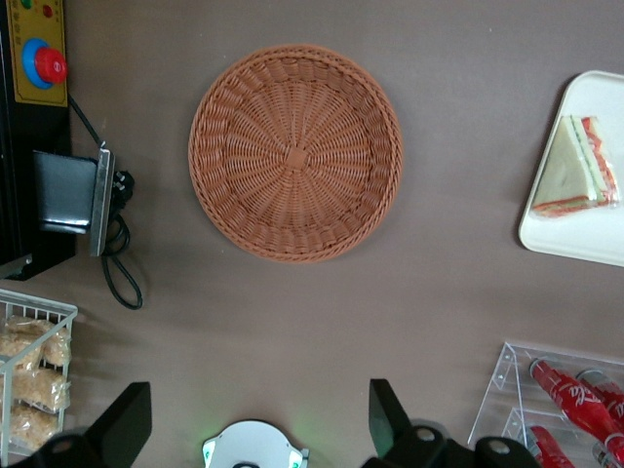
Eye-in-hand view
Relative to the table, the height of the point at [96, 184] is 8.0 cm.
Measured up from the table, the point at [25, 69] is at 9.1 cm.
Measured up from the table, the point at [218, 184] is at 2.7 cm.
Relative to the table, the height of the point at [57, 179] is 7.6 cm.
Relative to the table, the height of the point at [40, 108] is 6.7 cm.
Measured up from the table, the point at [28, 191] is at 10.3 cm.
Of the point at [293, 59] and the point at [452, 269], the point at [293, 59] is higher.
